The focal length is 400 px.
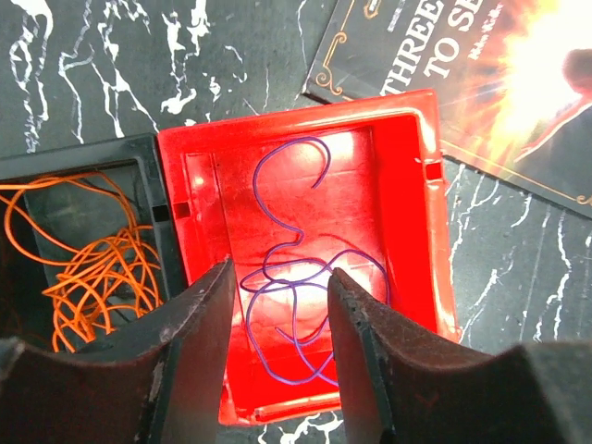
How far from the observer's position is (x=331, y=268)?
0.26 metres

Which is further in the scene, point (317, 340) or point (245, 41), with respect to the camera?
point (317, 340)

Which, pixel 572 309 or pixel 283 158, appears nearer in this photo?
pixel 283 158

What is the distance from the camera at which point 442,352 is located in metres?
0.07

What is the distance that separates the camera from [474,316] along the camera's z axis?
27.5 cm

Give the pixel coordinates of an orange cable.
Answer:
[98, 268]

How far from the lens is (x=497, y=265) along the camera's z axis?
0.884ft

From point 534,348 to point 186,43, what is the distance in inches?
9.77

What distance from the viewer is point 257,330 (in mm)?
264

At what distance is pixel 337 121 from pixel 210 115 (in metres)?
0.10

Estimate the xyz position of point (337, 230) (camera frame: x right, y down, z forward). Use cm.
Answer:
(2.6, 0.6, 25.6)

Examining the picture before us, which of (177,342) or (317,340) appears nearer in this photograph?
(177,342)

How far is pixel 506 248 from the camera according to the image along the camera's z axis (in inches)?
10.54

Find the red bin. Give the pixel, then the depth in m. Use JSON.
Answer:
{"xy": [434, 232], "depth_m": 0.182}

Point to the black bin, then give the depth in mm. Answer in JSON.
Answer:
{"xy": [39, 168], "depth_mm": 167}

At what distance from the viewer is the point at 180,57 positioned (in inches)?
9.34

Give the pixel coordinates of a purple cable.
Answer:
(294, 318)

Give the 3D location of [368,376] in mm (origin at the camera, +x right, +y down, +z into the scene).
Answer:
(14, 30, 78)

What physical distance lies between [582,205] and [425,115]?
15.6cm

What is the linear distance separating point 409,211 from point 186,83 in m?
0.15

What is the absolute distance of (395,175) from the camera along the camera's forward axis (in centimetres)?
21.4
